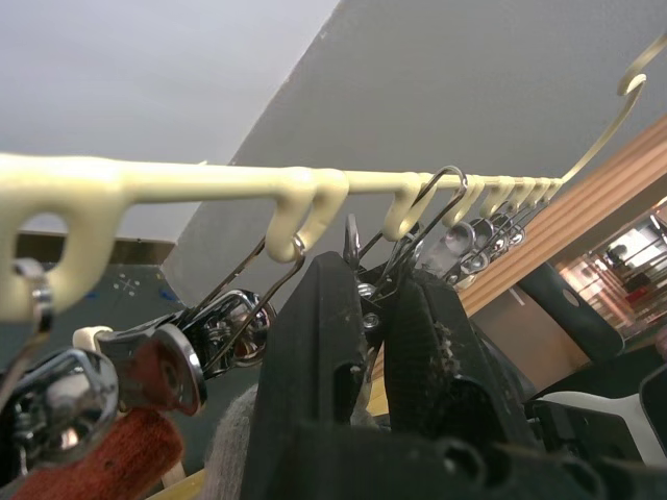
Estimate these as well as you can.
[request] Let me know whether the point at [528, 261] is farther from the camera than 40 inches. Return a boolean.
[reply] False
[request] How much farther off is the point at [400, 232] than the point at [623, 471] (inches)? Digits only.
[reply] 2
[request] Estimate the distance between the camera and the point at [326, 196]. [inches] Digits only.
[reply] 3
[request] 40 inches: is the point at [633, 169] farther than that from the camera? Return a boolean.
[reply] False
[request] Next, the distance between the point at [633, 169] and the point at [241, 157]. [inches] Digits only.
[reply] 34
